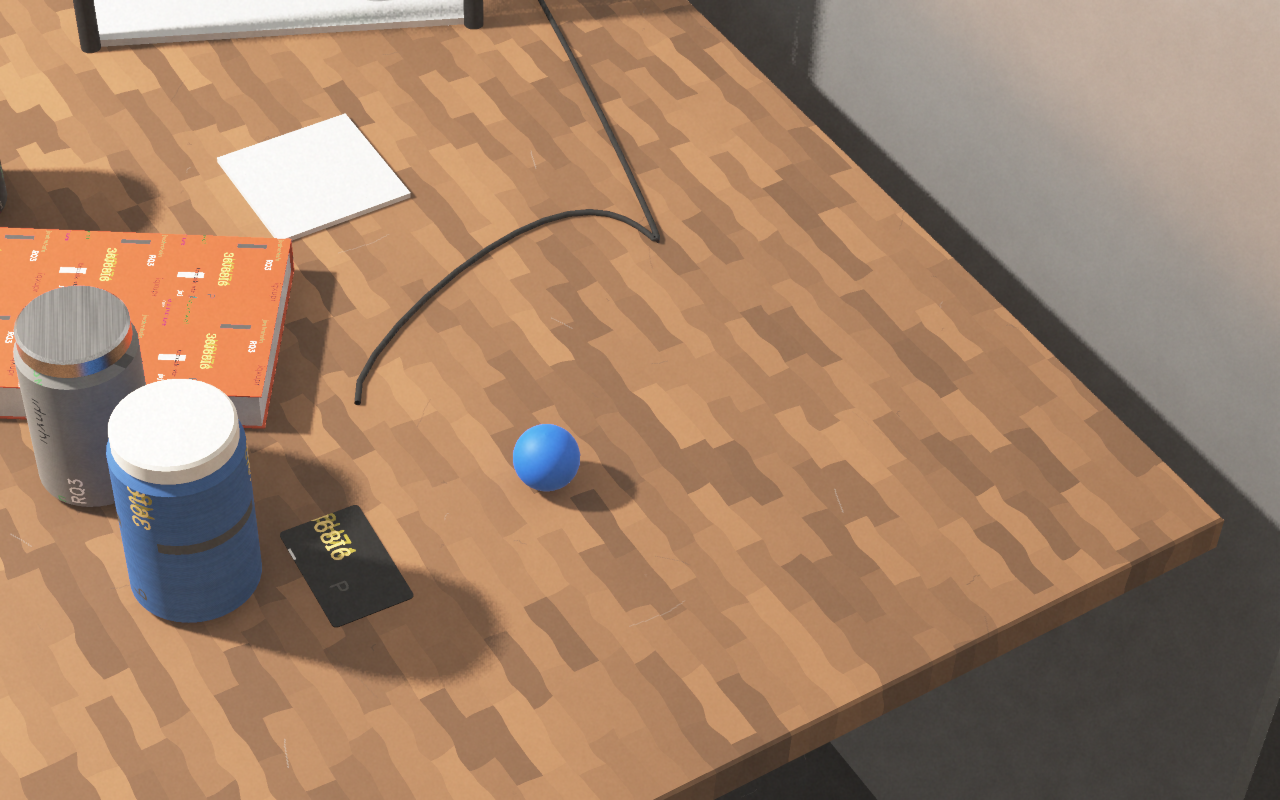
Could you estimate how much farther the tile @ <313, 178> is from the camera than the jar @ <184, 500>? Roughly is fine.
Close to 0.4 m.
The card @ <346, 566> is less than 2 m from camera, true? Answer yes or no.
yes
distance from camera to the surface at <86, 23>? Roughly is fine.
The surface at <86, 23> sits about 1.8 m away.
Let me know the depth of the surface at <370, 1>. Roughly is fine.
1.9 m, roughly.
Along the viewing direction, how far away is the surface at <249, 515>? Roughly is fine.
Looks like 1.4 m.
